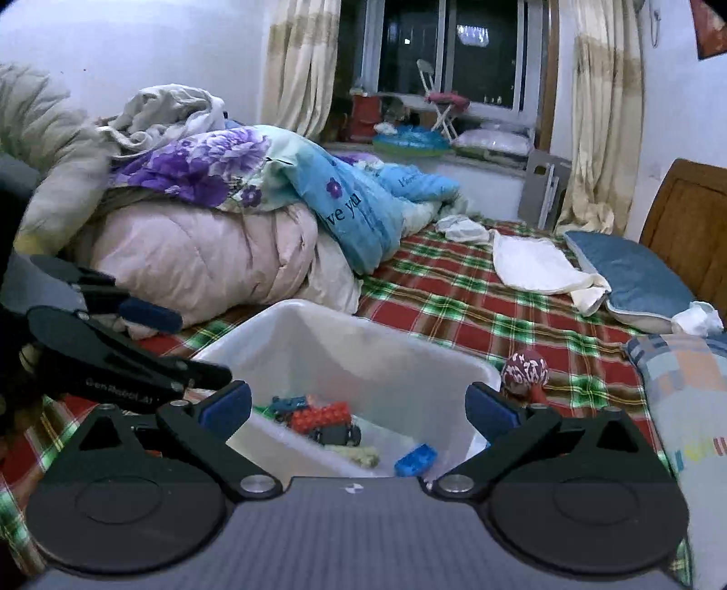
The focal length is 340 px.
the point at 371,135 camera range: 216 cm
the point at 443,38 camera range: 207 cm
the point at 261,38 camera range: 190 cm
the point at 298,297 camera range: 65 cm
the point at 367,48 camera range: 231 cm
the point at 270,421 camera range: 25 cm
